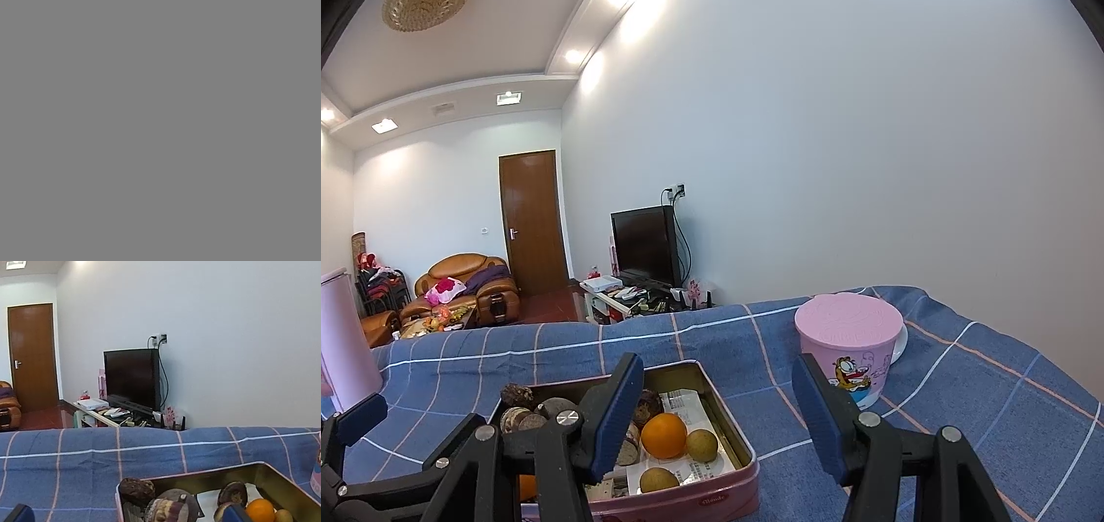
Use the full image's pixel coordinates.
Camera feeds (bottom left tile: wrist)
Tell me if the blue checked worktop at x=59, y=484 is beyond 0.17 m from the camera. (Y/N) Y
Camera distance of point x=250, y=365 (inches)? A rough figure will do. Roughly 46 in
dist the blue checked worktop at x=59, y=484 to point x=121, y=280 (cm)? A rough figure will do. Roughly 221 cm
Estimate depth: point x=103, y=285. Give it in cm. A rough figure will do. Roughly 238 cm
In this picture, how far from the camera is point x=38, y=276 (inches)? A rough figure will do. Roughly 144 in
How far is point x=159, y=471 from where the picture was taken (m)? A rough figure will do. Roughly 0.30 m
